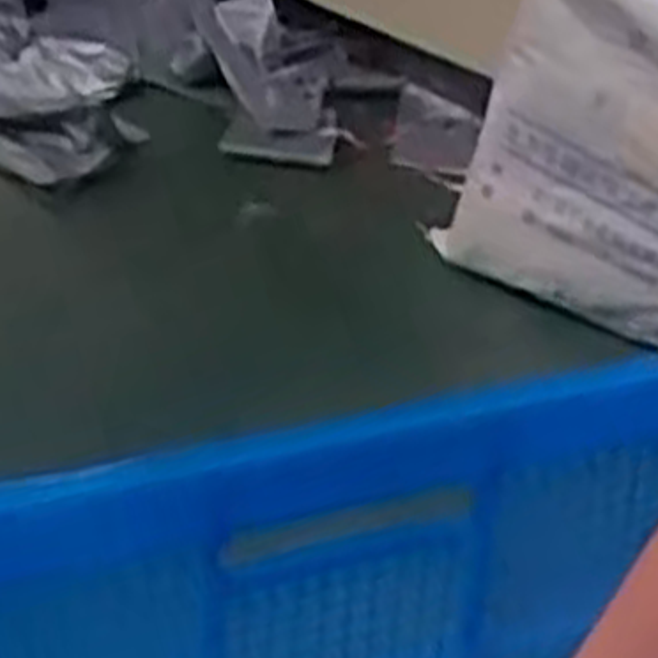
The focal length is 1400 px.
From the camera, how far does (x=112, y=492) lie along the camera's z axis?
0.66 m

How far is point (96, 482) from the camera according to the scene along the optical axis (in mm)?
650

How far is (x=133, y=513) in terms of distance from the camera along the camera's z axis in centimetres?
66.4

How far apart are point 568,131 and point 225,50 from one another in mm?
626

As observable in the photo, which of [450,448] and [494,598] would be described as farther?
[494,598]

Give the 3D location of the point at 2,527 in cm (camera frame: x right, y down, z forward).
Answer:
(-14.5, 8.8, 64.3)

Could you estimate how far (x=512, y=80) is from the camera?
1586 millimetres

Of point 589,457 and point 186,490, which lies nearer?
point 186,490

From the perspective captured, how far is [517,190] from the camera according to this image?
1657mm

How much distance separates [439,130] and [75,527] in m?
1.43

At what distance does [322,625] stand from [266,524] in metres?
0.09

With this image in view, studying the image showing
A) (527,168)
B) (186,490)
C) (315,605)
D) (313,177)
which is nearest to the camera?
(186,490)

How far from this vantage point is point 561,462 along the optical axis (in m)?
0.75

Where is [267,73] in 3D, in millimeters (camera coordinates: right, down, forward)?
(-90, -375, 2033)

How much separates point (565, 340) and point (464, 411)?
1.10 m

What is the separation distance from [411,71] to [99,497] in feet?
5.10

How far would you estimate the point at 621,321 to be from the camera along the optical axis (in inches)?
66.48

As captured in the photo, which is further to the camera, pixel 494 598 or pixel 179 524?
pixel 494 598

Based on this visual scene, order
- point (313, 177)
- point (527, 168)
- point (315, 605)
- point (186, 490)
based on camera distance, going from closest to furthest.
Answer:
1. point (186, 490)
2. point (315, 605)
3. point (527, 168)
4. point (313, 177)

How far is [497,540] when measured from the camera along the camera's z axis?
30.69 inches

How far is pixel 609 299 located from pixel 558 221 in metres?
0.12

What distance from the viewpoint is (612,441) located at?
0.76 m

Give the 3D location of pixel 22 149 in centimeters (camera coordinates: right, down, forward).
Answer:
(-41.1, -24.2, 188.9)
